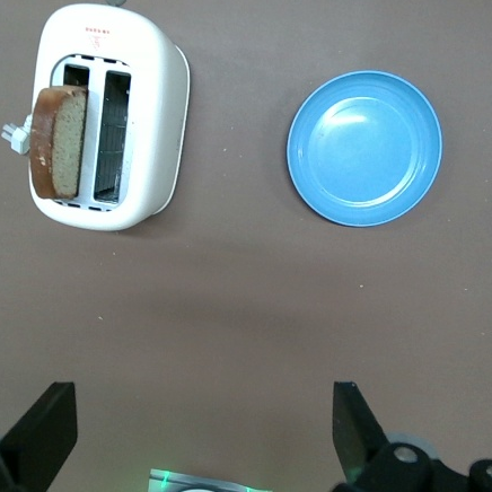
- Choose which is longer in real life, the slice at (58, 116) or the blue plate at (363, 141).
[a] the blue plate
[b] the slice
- a
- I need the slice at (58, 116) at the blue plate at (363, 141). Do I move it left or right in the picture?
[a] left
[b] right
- b
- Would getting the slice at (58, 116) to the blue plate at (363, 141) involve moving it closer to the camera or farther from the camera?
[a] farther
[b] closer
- a
